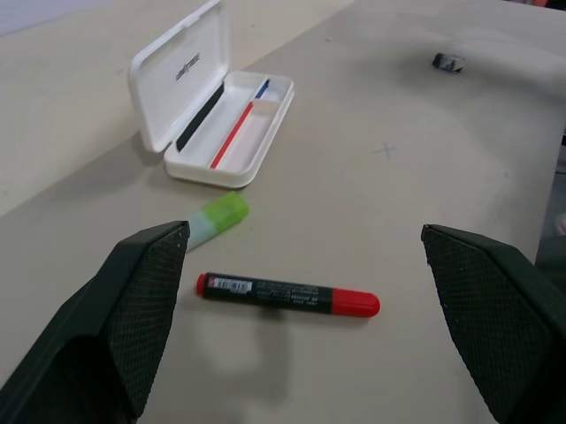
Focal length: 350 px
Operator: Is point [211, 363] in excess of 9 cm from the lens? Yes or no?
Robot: yes
